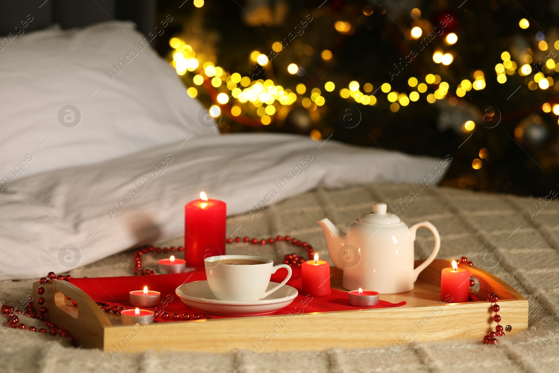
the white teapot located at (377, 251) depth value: 1105 millimeters
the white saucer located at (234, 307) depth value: 979 millimeters
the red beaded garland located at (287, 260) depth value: 1244 millimeters
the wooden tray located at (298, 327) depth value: 956 millimeters
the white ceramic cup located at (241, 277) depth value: 994 millimeters
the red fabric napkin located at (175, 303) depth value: 1049 millimeters
